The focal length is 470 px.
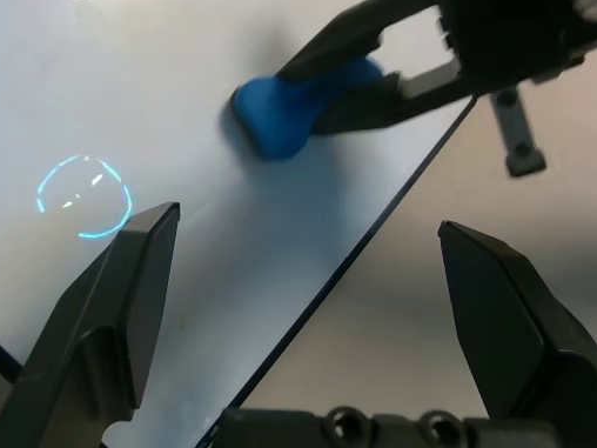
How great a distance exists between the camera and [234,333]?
22.1 centimetres

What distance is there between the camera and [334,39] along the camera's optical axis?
0.633 feet

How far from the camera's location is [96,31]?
166mm

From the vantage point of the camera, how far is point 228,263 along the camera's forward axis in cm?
21.6

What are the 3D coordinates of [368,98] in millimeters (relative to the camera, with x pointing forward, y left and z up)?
(207, -31, 56)

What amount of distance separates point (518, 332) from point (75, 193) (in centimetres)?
14.5

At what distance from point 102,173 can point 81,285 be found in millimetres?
96

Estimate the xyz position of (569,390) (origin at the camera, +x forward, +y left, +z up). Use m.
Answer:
(0.083, -0.046, -0.029)

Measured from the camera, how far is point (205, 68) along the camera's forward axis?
0.202 metres

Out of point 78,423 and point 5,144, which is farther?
point 5,144

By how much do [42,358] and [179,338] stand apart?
0.431ft

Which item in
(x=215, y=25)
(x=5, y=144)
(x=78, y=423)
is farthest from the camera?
(x=215, y=25)

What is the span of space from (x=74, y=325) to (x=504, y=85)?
15.7cm

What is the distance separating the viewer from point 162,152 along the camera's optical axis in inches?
7.40

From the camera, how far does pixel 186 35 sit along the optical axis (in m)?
0.194

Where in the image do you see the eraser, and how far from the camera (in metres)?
(279, 121), 0.214 metres

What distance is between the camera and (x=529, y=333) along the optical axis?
0.088 m

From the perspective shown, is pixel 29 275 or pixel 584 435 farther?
pixel 29 275
